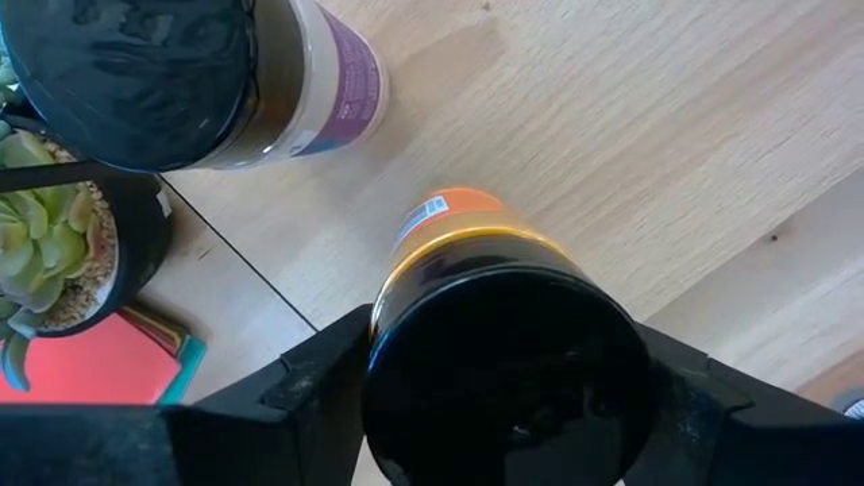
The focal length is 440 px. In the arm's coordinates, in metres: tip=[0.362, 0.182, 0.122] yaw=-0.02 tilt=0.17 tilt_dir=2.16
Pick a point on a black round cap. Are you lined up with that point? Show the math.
Black round cap: at (502, 365)
Where the gripper would land: (475, 322)
Error right in the image ~ 0.005 m
Error up in the image ~ 0.006 m, ignoring height (the point only appears below the landing spot because of the viewpoint)
Image right, in the arm's axes = (cos(yaw), sin(yaw)) = (cos(-0.02), sin(-0.02)) = (1.000, -0.020)
Image up, in the arm's axes = (-sin(yaw), cos(yaw)) = (0.020, 1.000)
Move = error right * image right + error up * image up = 0.005 * (1.000, -0.020) + 0.006 * (0.020, 1.000) = (0.005, 0.006) m
New position = tip + move = (0.362, 0.182) + (0.005, 0.006) = (0.367, 0.188) m
Length of the move = sqrt(0.005**2 + 0.006**2) = 0.008 m
Lined up (within 0.02 m)? 0.008 < 0.02, so yes
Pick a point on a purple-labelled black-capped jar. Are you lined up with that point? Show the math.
Purple-labelled black-capped jar: at (203, 74)
Where the gripper would land: (475, 322)
Error right in the image ~ -0.043 m
Error up in the image ~ 0.054 m
Image right, in the arm's axes = (cos(yaw), sin(yaw)) = (cos(-0.02), sin(-0.02)) = (1.000, -0.020)
Image up, in the arm's axes = (-sin(yaw), cos(yaw)) = (0.020, 1.000)
Move = error right * image right + error up * image up = -0.043 * (1.000, -0.020) + 0.054 * (0.020, 1.000) = (-0.042, 0.055) m
New position = tip + move = (0.362, 0.182) + (-0.042, 0.055) = (0.320, 0.237) m
Length of the move = sqrt((-0.042)**2 + 0.055**2) = 0.069 m
Lined up (within 0.02 m)? 0.069 >= 0.02, so no
